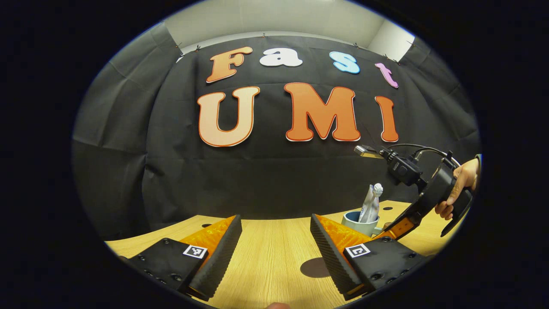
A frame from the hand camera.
Range to the surface at 251,177, in inches? Round it. Digits only.
24

How far from the camera would you say the surface at 366,158 is, in inches? Round it. Digits only.
24

Estimate depth: the surface at 288,182. In inches, please. Round it. Digits only.
24

How far does the camera sit from the surface at 292,206, in inches? Round it. Digits only.
24

Let me check the distance from the surface at 251,177 to the surface at 347,181. In inches, please. Round it. Digits only.
19

The surface at 288,182 and the surface at 197,89: distance, in inches? Round it. Digits only.
29

